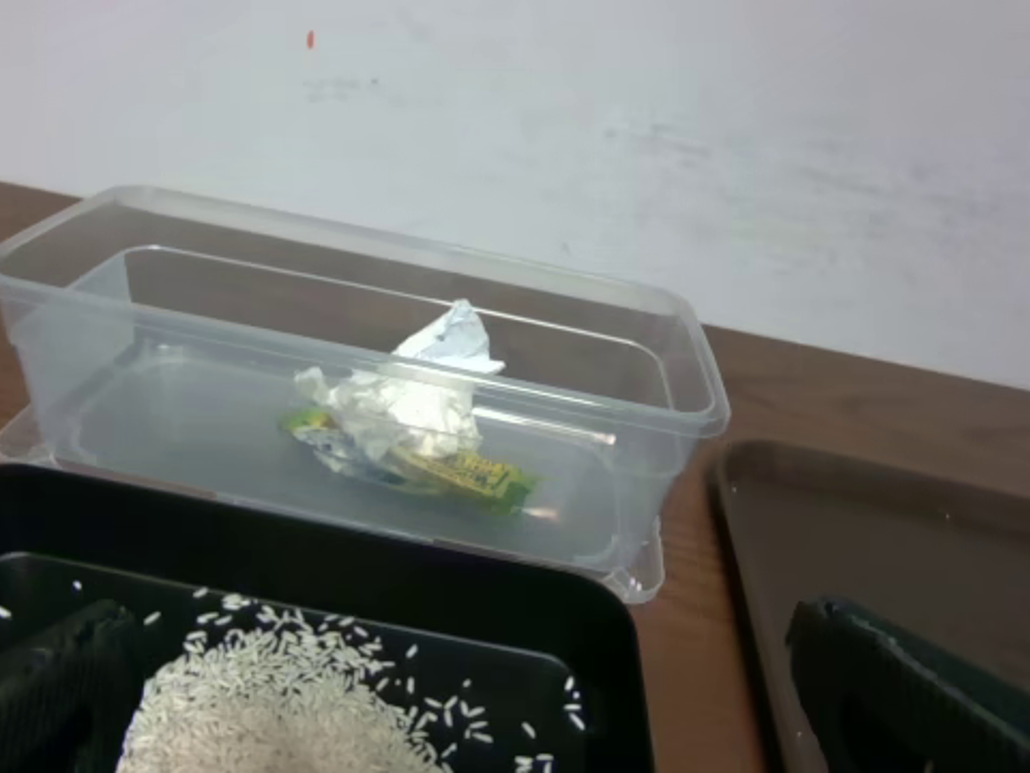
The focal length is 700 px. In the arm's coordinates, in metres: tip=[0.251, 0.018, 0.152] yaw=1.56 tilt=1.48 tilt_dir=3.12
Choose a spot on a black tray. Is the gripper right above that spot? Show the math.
Black tray: pixel (20, 529)
Going straight down, the gripper lands: below the image
Gap right in the image ≈ -0.155 m
Gap up in the image ≈ 0.146 m
Image right, in the arm's axes = (cos(yaw), sin(yaw)) = (cos(1.56), sin(1.56)) = (0.011, 1.000)
Image up, in the arm's axes = (-sin(yaw), cos(yaw)) = (-1.000, 0.011)
Move = gap right × image right + gap up × image up = -0.155 × (0.011, 1.000) + 0.146 × (-1.000, 0.011) = (-0.148, -0.153) m
New position = tip + move = (0.251, 0.018) + (-0.148, -0.153) = (0.103, -0.135) m
Distance to move = √((-0.148)² + (-0.153)²) = 0.213 m
Lined up (within 0.02 m)? 0.213 ≥ 0.02, so no
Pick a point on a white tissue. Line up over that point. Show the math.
White tissue: pixel (398, 411)
Going straight down, the gripper lands: below the image
Gap right in the image ≈ -0.011 m
Gap up in the image ≈ 0.173 m
Image right, in the arm's axes = (cos(yaw), sin(yaw)) = (cos(1.56), sin(1.56)) = (0.011, 1.000)
Image up, in the arm's axes = (-sin(yaw), cos(yaw)) = (-1.000, 0.011)
Move = gap right × image right + gap up × image up = -0.011 × (0.011, 1.000) + 0.173 × (-1.000, 0.011) = (-0.173, -0.009) m
New position = tip + move = (0.251, 0.018) + (-0.173, -0.009) = (0.078, 0.009) m
Distance to move = √((-0.173)² + (-0.009)²) = 0.173 m
Lined up before moving (within 0.02 m)? 0.173 ≥ 0.02, so no
